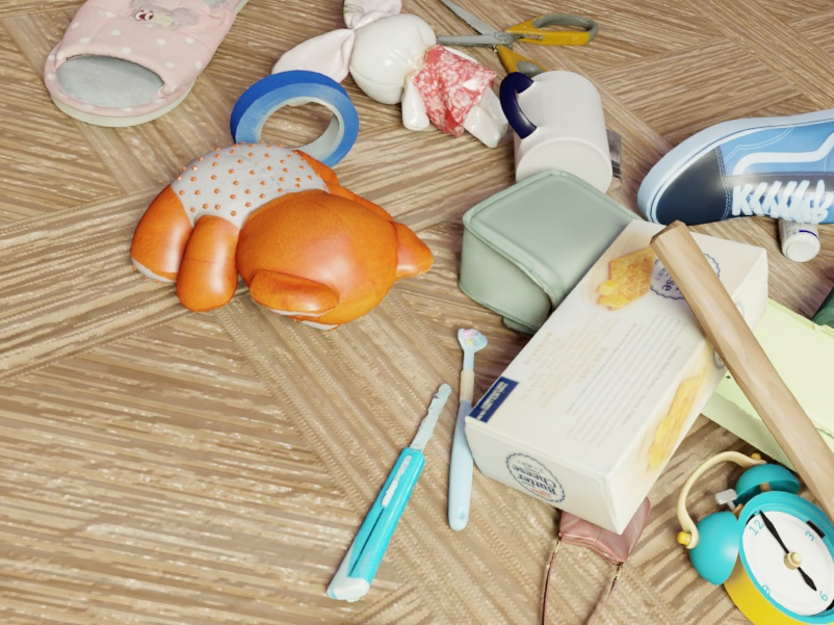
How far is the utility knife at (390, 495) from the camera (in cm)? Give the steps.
Opposite edges: (450, 387), (339, 600)
Real size across the line of sight ≈ 14.3 cm
Size in pixels = √((450 - 339)² + (600 - 387)²) = 240 px
Focal length ≈ 950 px
Depth = focal length · real size / size in pixels = 950 · 14.3 / 240 = 56.6 cm
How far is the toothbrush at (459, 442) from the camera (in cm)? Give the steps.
Opposite edges: (472, 328), (459, 531)
Real size across the line of sight ≈ 13.0 cm
Size in pixels = √((472 - 459)² + (531 - 328)²) = 203 px
Depth = focal length · real size / size in pixels = 950 · 13.0 / 203 = 60.8 cm
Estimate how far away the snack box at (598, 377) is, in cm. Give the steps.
Opposite edges: (702, 233), (530, 496)
Real size across the line of sight ≈ 20.0 cm
Size in pixels = √((702 - 530)² + (496 - 233)²) = 314 px
Depth = focal length · real size / size in pixels = 950 · 20.0 / 314 = 60.5 cm
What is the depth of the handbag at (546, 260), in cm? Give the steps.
Opposite edges: (583, 181), (474, 301)
Real size across the line of sight ≈ 12.0 cm
Size in pixels = √((583 - 474)² + (301 - 181)²) = 162 px
Depth = focal length · real size / size in pixels = 950 · 12.0 / 162 = 70.4 cm
